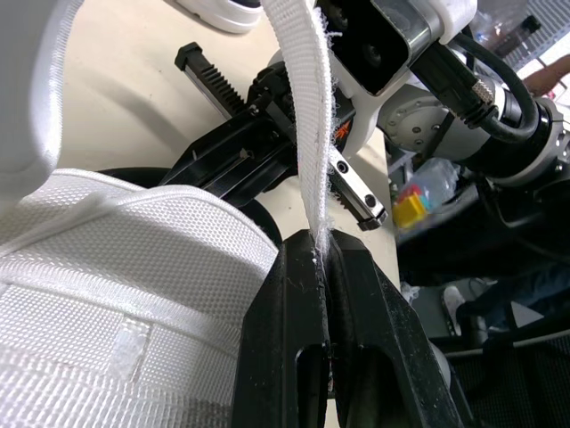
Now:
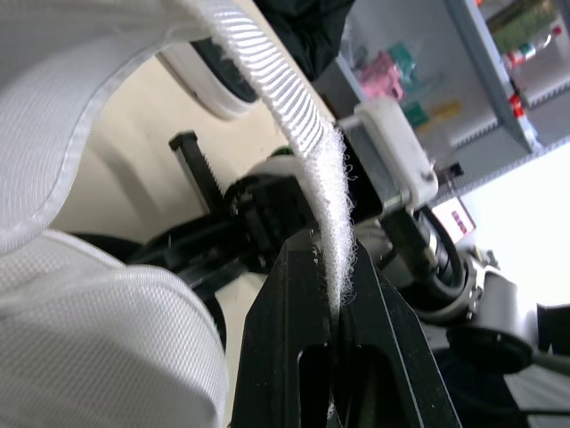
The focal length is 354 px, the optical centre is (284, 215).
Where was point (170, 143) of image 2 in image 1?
[176, 63]
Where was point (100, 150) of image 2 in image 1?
[115, 95]
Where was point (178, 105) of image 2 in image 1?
[182, 31]
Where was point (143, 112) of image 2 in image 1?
[147, 47]
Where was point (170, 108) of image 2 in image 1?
[174, 36]
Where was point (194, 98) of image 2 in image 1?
[197, 20]
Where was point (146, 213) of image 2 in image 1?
[176, 144]
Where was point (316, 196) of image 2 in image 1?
moved
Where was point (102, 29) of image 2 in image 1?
out of view
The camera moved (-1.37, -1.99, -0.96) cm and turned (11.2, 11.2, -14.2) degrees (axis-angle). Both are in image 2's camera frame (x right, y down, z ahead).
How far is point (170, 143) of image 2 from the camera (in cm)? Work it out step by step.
Same point in image 1: (176, 63)
Lens distortion: small
Without the rotation = (176, 63) rotated by (-11.2, -11.2, 14.2) degrees = (140, 102)
Shift in y = 102 - 143 = -41 px
Pixels from centre = 102 - 215 = -113 px
Depth = (focal length × move down - pixels from centre × move ahead) / shift = (354 × (-1.99) - (-113) × (-0.96)) / (-41) = (-704.46 - 108.48) / (-41) = -812.94 / (-41) = 19.8 cm
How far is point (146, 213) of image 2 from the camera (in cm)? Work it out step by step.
Same point in image 1: (176, 144)
Lens distortion: small
Without the rotation = (176, 144) rotated by (-11.2, -11.2, 14.2) degrees = (113, 177)
Shift in y = 177 - 213 = -36 px
Pixels from centre = 177 - 215 = -38 px
Depth = (focal length × move down - pixels from centre × move ahead) / shift = (354 × (-1.99) - (-38) × (-0.96)) / (-36) = (-704.46 - 36.48) / (-36) = -740.94 / (-36) = 20.6 cm
